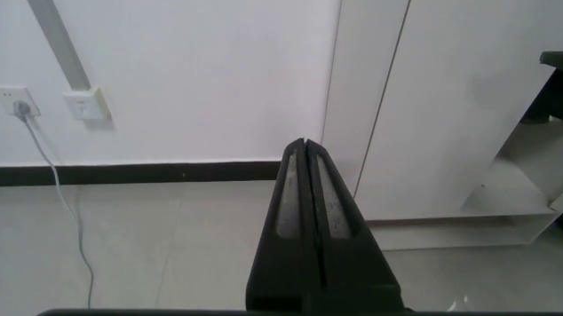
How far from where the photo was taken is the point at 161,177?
0.684m

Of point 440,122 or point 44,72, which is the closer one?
point 440,122

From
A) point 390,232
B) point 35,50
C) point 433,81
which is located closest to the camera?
point 433,81

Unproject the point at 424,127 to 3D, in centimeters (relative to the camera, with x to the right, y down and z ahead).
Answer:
(20.3, -4.3, 40.7)

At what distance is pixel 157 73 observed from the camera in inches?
21.62

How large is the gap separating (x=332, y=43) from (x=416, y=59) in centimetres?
23.5

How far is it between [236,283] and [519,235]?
650mm

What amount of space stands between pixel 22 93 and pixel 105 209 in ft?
0.904

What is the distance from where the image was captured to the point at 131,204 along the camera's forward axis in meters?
0.661

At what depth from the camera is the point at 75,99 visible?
543 mm

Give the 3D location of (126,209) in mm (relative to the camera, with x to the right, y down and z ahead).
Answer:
(-352, 116, 652)

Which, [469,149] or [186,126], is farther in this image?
[186,126]

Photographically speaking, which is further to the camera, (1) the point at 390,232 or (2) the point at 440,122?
(1) the point at 390,232

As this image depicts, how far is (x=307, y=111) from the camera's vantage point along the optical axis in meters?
0.627

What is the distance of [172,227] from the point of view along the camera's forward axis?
2.064 ft

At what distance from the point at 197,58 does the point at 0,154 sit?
49.3 cm

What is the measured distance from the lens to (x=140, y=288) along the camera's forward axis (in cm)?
54.1

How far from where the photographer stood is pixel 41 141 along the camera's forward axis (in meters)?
0.609

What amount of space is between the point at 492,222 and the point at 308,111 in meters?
0.515

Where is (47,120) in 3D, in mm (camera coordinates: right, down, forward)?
(-475, -76, 582)

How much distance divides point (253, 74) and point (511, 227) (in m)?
0.686

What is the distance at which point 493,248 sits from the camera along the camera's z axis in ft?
2.125

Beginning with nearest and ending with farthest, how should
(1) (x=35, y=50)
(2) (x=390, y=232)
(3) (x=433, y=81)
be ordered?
1. (3) (x=433, y=81)
2. (1) (x=35, y=50)
3. (2) (x=390, y=232)
